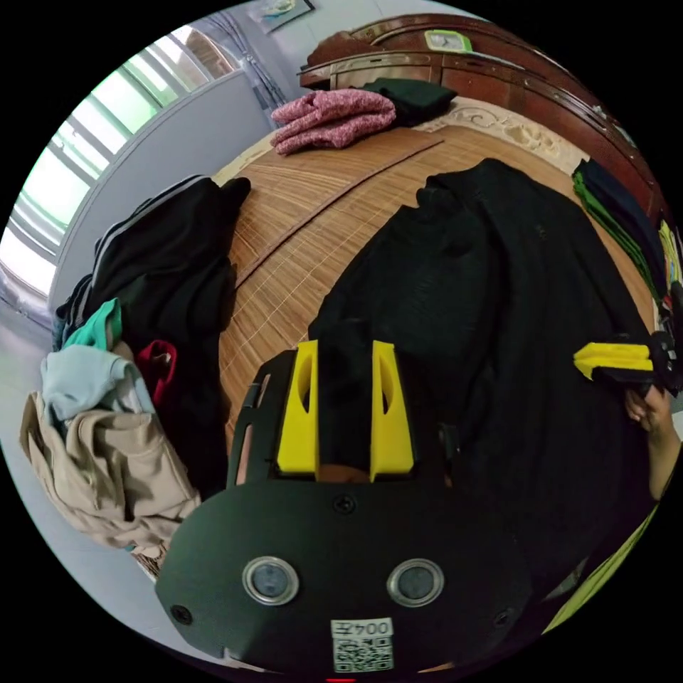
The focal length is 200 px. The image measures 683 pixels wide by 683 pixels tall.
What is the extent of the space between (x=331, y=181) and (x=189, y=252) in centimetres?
35.1

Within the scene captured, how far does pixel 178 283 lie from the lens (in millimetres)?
289

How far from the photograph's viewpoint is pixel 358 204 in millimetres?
335

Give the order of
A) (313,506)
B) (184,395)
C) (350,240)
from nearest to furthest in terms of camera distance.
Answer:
(313,506)
(184,395)
(350,240)

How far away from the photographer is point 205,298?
0.30 m

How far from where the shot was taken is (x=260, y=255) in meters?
0.36

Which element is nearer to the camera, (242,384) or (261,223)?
(242,384)

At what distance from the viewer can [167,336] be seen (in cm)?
25.6

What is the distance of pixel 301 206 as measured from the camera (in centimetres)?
37.1

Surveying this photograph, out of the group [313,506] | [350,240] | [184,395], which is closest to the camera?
[313,506]

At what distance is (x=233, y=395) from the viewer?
30.3 cm

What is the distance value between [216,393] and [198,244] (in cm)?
31.4

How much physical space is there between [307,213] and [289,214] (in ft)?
0.16

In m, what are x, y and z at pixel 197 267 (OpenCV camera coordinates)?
(-0.292, -0.157, 0.319)

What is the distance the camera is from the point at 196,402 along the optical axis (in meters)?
0.26

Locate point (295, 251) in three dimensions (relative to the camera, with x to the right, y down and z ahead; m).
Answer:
(-0.089, -0.177, 0.342)

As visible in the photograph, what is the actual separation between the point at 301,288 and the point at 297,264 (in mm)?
54

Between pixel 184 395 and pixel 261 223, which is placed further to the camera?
pixel 261 223

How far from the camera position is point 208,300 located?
302 mm

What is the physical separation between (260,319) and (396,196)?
1.147ft

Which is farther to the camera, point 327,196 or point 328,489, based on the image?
point 327,196

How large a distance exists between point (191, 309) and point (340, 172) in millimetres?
454

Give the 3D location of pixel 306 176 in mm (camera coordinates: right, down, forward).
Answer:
(-97, -457, 416)
